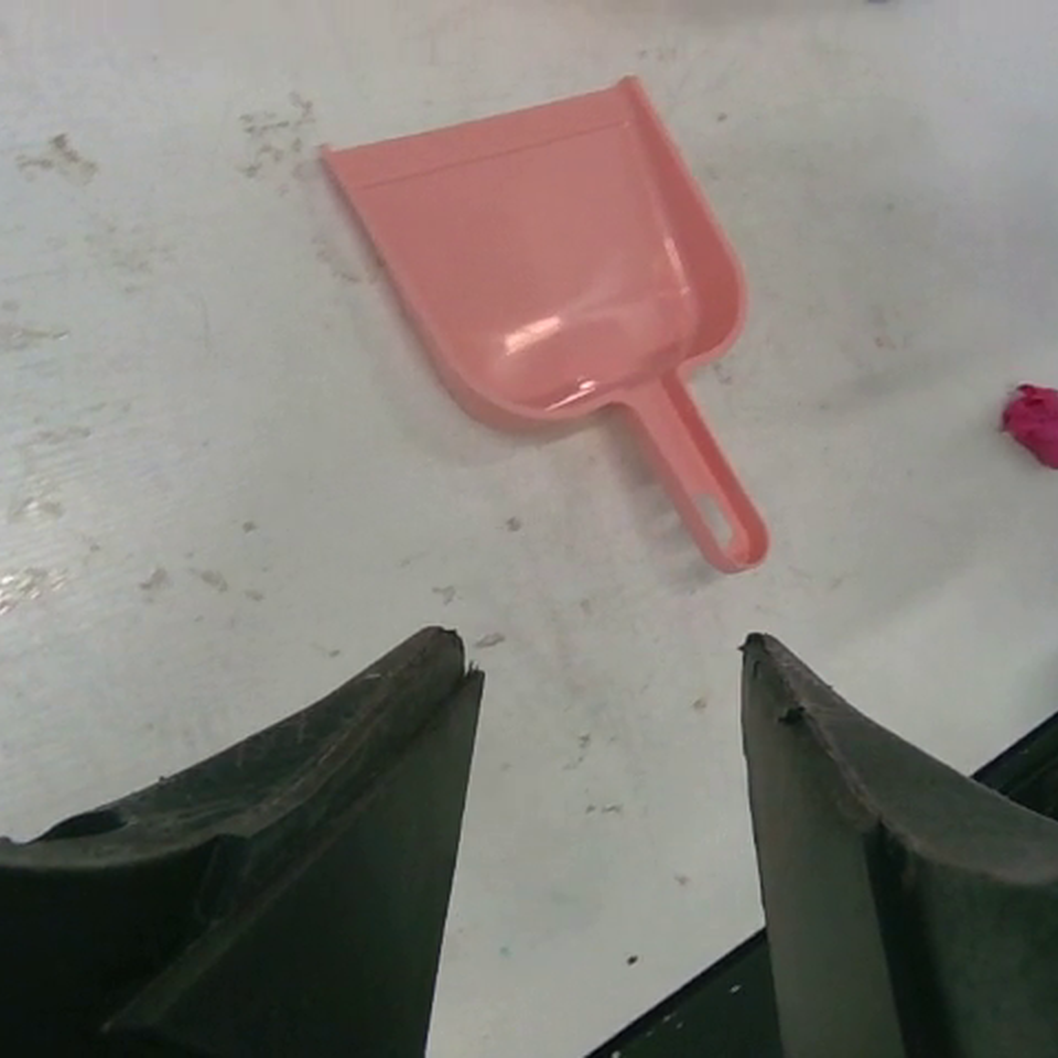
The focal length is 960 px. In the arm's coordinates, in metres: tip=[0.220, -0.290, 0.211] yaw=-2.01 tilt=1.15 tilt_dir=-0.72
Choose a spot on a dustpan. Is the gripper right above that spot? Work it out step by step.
Dustpan: pixel (554, 265)
Spot straight below the gripper: (305, 683)
Error right in the image ~ 0.083 m
Error up in the image ~ 0.167 m
Image right, in the arm's axes = (cos(yaw), sin(yaw)) = (cos(-2.01), sin(-2.01)) = (-0.425, -0.905)
Image up, in the arm's axes = (-sin(yaw), cos(yaw)) = (0.905, -0.425)
Move = error right * image right + error up * image up = 0.083 * (-0.425, -0.905) + 0.167 * (0.905, -0.425) = (0.116, -0.146) m
New position = tip + move = (0.220, -0.290) + (0.116, -0.146) = (0.336, -0.436) m
Length of the move = sqrt(0.116**2 + (-0.146)**2) = 0.186 m
Lined up (within 0.02 m)? 0.186 >= 0.02, so no
